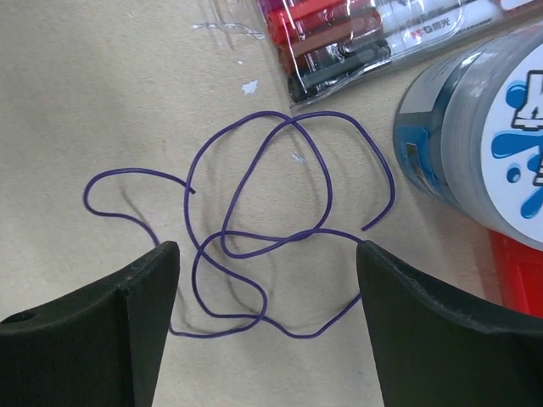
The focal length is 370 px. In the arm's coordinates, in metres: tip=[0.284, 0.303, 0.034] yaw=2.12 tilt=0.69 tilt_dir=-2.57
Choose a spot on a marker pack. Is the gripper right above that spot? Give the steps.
Marker pack: at (342, 40)
Spot straight below the gripper: (268, 231)
Offset right in the picture ≈ 0.029 m
Offset up in the picture ≈ 0.080 m
Picture right, in the arm's axes = (cos(yaw), sin(yaw)) = (cos(2.12), sin(2.12)) = (-0.522, 0.853)
Picture up, in the arm's axes = (-sin(yaw), cos(yaw)) = (-0.853, -0.522)
Move = offset right × picture right + offset up × picture up = 0.029 × (-0.522, 0.853) + 0.080 × (-0.853, -0.522) = (-0.083, -0.017) m
Goal = tip + move = (0.284, 0.303) + (-0.083, -0.017) = (0.201, 0.286) m
Length of the move = √((-0.083)² + (-0.017)²) = 0.085 m
Lined up (within 0.02 m)? 0.085 ≥ 0.02, so no
